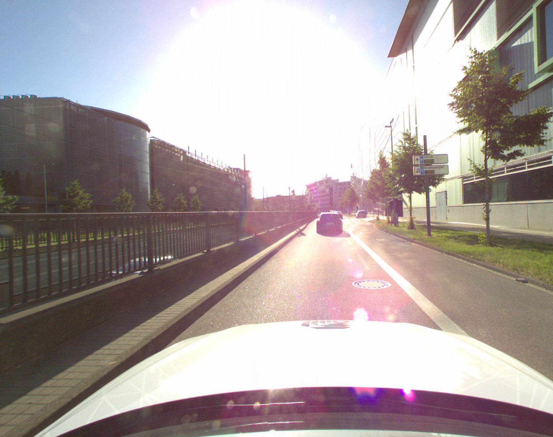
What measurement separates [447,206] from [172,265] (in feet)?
83.7

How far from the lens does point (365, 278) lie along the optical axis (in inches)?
243

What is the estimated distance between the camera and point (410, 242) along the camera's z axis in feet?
42.3

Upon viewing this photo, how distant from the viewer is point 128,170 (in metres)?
74.3

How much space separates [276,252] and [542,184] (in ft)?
65.8

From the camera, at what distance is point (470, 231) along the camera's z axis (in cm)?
1401

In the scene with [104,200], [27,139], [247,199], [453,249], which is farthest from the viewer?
[104,200]

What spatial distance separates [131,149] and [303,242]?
236 ft

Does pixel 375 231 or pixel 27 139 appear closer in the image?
pixel 375 231

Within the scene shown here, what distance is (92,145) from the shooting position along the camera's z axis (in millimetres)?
66275

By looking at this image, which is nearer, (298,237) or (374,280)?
(374,280)

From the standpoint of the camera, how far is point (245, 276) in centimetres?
709

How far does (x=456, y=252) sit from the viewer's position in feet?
28.4

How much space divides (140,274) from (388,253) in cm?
761

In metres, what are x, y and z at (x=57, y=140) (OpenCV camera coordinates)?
(-38.16, -13.83, 58.71)

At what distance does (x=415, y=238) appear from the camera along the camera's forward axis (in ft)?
43.6

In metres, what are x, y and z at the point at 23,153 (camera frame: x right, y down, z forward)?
(-44.02, -11.61, 59.60)

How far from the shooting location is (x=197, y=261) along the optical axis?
6750mm

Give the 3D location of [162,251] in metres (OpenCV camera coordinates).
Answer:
(-2.03, 0.60, 5.83)

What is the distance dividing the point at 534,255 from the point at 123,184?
78.4 metres

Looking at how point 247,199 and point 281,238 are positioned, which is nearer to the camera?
point 281,238

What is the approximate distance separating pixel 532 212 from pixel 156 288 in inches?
696

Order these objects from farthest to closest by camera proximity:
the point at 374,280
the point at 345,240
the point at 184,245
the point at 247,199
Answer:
the point at 247,199, the point at 345,240, the point at 184,245, the point at 374,280
